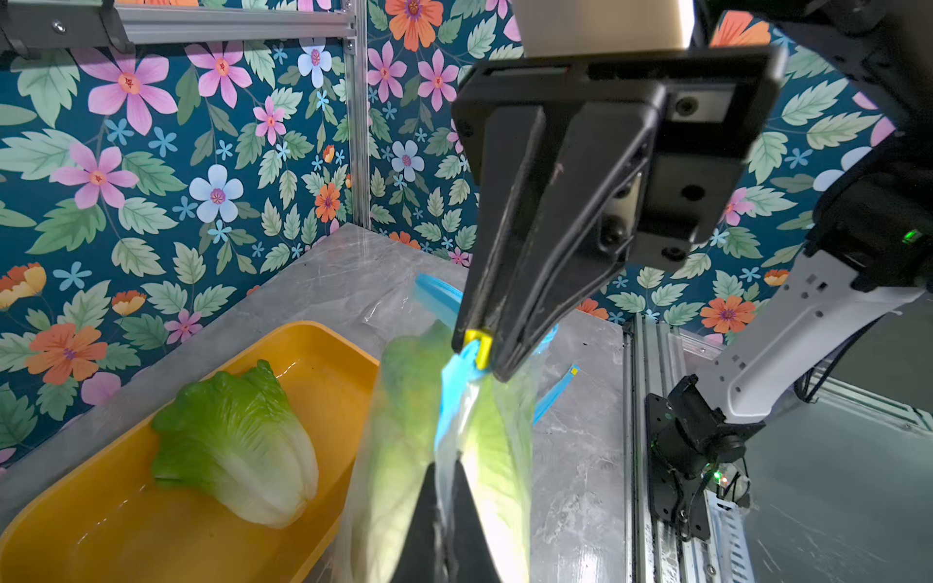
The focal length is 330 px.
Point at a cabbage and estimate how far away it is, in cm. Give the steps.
Position in the image: (234, 448)
Opposite edges: (192, 383), (268, 525)
Span in the image = sqrt((268 - 192)^2 + (525 - 383)^2) = 161 px
Physical span ≈ 16.9 cm
Distance = focal length * physical span / span in the image = 330 * 16.9 / 161 = 34.6 cm
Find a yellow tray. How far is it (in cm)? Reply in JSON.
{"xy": [108, 527], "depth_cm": 35.0}
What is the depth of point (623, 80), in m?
0.097
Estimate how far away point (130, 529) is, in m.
0.352
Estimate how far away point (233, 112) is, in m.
0.499
